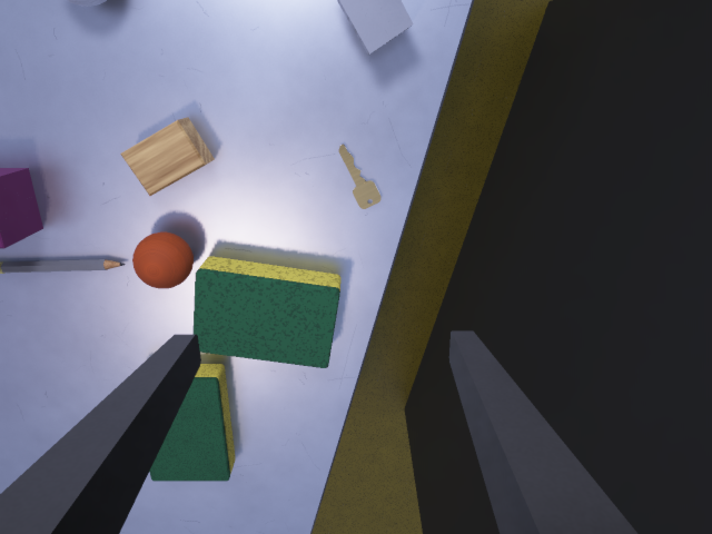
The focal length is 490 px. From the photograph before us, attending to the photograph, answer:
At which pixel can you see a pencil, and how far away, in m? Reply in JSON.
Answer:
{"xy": [58, 266], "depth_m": 0.396}

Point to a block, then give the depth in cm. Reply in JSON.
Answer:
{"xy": [376, 20], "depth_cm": 30.6}

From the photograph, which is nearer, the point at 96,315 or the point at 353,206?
the point at 353,206

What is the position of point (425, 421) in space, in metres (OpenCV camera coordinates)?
(0.187, 0.415, 1.312)

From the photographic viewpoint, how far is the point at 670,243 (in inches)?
22.25

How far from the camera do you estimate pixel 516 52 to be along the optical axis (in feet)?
3.85

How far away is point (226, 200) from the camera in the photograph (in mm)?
385

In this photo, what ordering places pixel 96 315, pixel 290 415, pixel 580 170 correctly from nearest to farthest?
pixel 96 315 → pixel 290 415 → pixel 580 170

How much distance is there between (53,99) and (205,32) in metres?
0.12

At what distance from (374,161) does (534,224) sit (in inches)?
25.46

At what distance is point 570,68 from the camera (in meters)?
0.94

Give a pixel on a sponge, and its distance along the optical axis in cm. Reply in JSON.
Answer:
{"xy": [265, 312], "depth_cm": 38.4}

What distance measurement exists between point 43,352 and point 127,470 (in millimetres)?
415

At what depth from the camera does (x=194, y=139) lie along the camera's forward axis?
1.150ft

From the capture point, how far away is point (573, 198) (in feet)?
2.65

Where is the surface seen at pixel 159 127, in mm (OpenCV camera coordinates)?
(-147, -104, 364)

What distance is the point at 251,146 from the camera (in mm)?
370

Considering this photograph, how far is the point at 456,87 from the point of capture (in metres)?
1.20

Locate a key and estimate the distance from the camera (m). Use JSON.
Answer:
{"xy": [362, 186], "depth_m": 0.378}

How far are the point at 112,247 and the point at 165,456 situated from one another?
0.643 ft

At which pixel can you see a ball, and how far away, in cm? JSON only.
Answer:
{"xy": [162, 260], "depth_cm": 35.9}

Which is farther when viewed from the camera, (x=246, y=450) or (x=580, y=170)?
(x=580, y=170)
